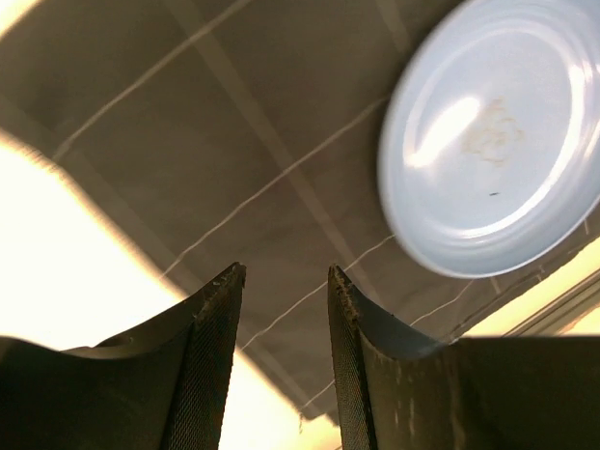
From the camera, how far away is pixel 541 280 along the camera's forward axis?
352 millimetres

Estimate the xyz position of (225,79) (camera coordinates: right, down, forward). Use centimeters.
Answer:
(-4.1, -8.0, 20.8)

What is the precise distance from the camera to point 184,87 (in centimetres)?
20.4

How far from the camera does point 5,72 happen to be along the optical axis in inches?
7.10

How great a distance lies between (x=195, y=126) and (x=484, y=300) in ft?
0.935

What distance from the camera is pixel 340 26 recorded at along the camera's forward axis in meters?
0.212

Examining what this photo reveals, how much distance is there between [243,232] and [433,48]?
15.8 centimetres

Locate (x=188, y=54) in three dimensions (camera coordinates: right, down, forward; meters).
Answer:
(-0.059, -0.089, 0.198)

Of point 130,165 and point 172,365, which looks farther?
point 130,165

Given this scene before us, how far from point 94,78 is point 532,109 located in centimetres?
28.1

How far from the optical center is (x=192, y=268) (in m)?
0.250

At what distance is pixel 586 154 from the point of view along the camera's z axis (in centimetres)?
29.3

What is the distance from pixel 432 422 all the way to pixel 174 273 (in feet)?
0.754

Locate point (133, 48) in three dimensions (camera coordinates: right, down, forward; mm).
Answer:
(-84, -89, 190)

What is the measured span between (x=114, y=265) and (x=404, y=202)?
19.6 centimetres

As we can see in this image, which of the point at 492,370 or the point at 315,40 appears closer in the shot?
the point at 492,370

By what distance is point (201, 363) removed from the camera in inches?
3.35

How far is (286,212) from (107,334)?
0.486ft

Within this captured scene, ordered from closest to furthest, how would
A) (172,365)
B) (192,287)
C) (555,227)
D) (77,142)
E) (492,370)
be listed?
1. (492,370)
2. (172,365)
3. (77,142)
4. (192,287)
5. (555,227)

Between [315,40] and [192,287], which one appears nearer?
[315,40]

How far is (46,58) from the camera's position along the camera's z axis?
7.18 inches

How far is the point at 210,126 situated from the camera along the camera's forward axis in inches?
8.52

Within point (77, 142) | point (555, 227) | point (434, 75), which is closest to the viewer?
point (77, 142)
